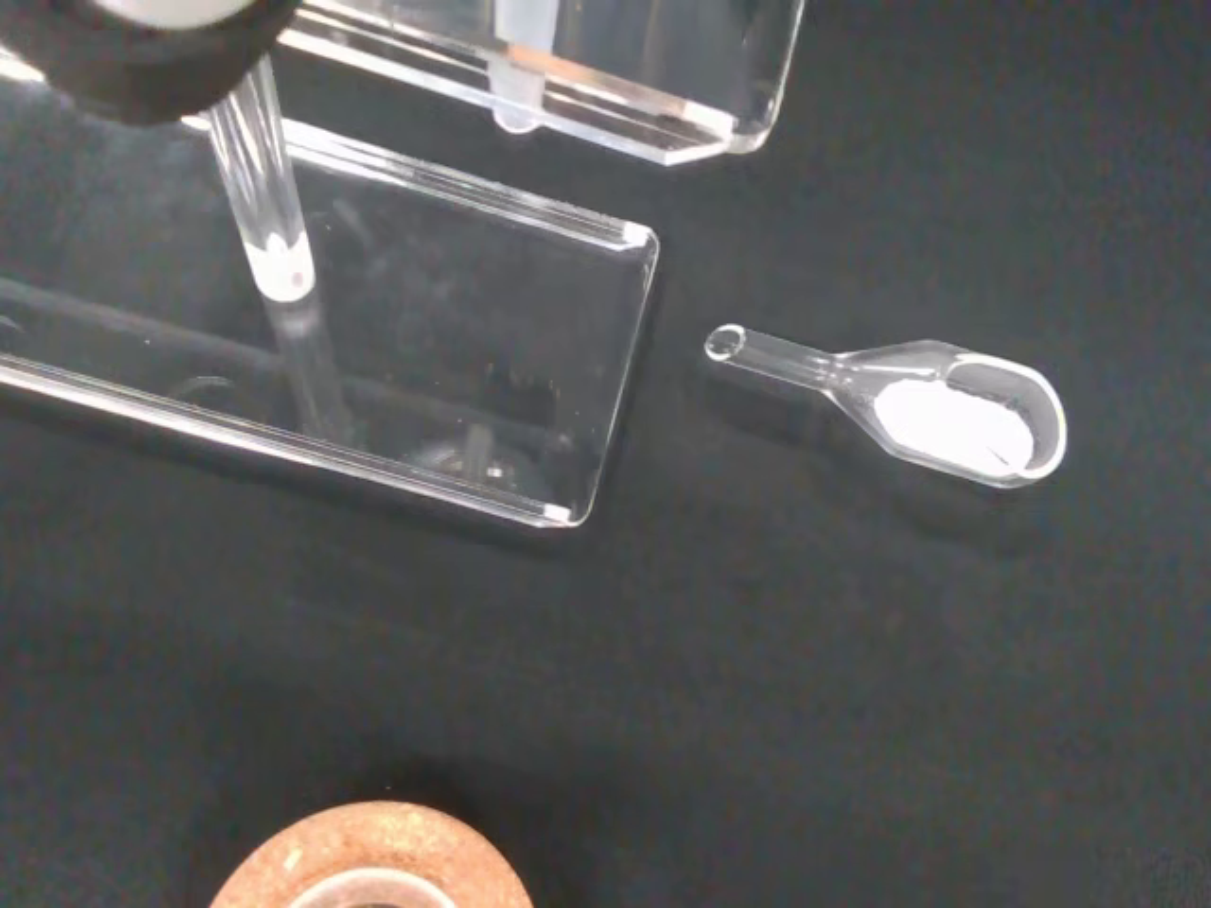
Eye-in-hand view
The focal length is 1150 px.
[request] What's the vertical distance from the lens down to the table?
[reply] 30.7 cm
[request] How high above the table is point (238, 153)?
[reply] 7.3 cm
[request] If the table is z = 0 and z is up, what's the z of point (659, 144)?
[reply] 17.2 cm
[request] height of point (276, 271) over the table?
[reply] 2.0 cm
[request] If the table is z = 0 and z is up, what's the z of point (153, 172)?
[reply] 0.0 cm
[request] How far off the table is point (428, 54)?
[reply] 17.4 cm
